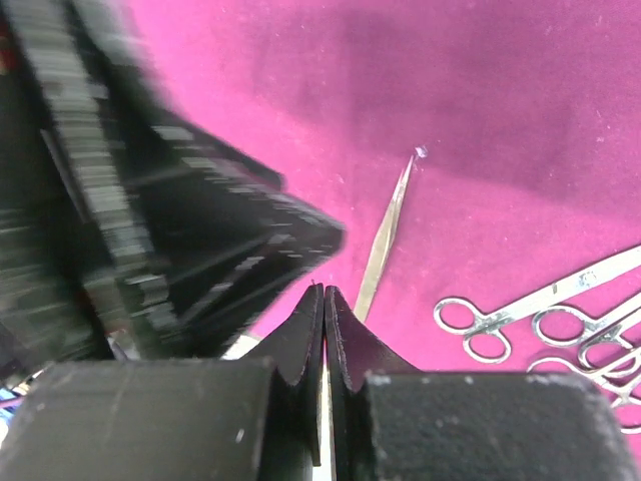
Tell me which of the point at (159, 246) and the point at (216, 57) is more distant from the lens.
The point at (216, 57)
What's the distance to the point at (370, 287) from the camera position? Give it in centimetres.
22 cm
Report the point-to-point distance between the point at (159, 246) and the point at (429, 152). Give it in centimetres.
11 cm
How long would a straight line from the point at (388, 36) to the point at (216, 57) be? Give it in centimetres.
9 cm
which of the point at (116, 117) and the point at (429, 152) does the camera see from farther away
The point at (429, 152)
